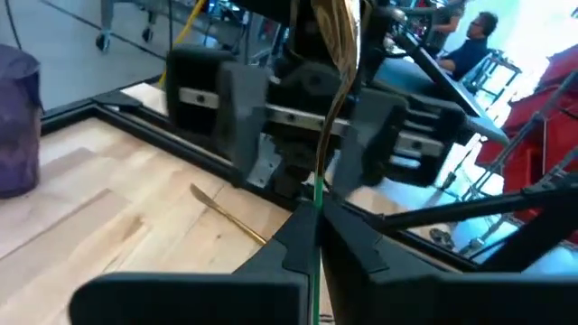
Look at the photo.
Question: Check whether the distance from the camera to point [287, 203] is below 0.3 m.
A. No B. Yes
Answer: A.

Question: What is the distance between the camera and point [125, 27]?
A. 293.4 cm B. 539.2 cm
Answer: A.

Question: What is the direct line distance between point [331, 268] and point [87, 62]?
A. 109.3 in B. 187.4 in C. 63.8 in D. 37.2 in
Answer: A.

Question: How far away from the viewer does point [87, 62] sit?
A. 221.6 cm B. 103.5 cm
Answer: A.

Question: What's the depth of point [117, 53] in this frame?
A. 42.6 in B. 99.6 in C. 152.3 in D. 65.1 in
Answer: B.

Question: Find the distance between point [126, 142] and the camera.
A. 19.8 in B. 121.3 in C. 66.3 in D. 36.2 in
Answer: A.

